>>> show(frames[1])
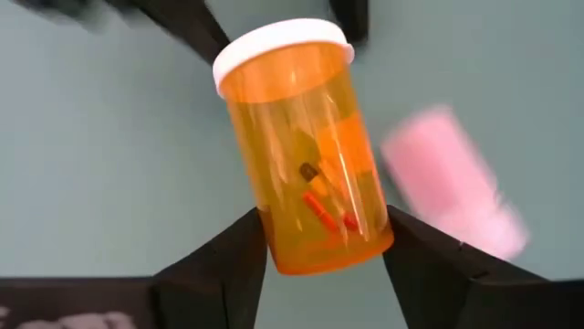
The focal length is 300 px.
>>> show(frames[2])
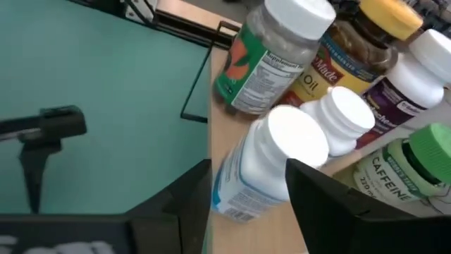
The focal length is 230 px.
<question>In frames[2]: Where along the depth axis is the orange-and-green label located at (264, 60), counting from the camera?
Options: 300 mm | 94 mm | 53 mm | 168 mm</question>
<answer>168 mm</answer>
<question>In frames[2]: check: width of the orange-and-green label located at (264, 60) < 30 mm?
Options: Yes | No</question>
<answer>No</answer>
